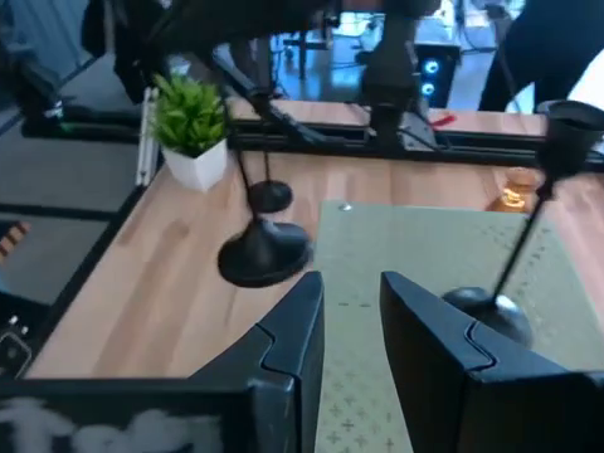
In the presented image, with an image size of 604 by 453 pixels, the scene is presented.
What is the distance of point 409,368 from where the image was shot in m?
0.083

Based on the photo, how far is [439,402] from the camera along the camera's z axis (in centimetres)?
6.8

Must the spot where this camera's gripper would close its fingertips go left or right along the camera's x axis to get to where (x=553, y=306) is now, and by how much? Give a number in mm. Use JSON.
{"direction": "right", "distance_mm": 176}

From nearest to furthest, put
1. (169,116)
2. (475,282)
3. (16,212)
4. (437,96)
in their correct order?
(475,282) → (169,116) → (16,212) → (437,96)

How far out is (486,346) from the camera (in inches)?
2.55

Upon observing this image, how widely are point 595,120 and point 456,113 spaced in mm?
640

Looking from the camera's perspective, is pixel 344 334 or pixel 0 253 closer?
pixel 344 334

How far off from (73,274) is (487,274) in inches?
18.71

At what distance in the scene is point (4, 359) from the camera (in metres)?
0.399

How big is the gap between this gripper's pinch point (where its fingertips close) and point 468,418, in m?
0.052

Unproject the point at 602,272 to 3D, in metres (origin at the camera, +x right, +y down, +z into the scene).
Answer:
(0.379, 0.058, 0.496)

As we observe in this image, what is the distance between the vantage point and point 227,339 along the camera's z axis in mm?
449

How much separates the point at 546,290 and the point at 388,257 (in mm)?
127

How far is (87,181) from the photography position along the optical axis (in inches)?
82.63

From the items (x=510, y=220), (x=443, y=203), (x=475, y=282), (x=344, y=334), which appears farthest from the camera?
(x=443, y=203)

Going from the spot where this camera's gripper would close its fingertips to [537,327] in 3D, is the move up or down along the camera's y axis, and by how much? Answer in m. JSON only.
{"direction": "down", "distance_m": 0.056}

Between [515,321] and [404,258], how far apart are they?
102mm

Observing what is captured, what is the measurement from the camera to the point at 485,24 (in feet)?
9.817

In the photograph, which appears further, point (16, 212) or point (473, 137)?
point (16, 212)

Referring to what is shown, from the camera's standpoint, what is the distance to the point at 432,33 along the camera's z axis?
2164mm

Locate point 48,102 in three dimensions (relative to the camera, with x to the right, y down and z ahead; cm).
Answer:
(-44.2, -21.7, 73.1)

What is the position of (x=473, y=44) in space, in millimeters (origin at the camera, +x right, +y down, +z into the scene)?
(1282, -1355, 2974)

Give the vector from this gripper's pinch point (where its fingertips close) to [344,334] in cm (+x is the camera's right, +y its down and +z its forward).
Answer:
(1.5, 6.0, 18.8)

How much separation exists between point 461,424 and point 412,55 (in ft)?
1.947

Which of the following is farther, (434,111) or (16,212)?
(16,212)

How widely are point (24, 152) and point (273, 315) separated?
273.5 cm

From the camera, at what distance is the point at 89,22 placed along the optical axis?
230.7 cm
